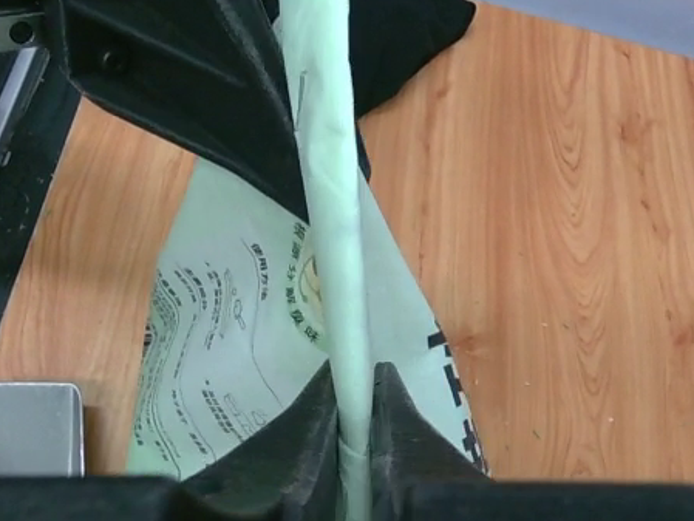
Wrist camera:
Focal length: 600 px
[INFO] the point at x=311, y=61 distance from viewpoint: 5 in
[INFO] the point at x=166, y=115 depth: 7 in
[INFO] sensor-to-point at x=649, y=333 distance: 17 in
